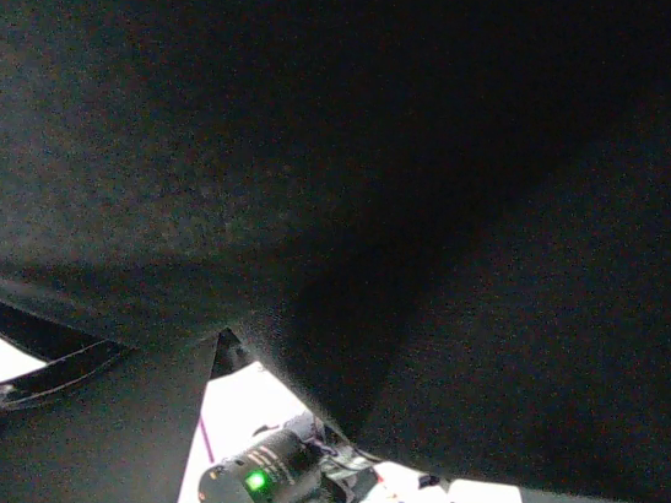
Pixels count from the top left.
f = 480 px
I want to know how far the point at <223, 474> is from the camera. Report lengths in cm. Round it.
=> Around 28 centimeters.
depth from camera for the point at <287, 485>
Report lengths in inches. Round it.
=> Around 11 inches.
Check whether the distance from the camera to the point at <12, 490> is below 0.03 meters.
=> No.
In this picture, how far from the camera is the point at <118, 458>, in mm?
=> Around 88 millimeters.
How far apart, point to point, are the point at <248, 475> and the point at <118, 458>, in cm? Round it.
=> Around 22 centimeters.
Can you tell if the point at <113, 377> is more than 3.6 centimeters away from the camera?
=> Yes.
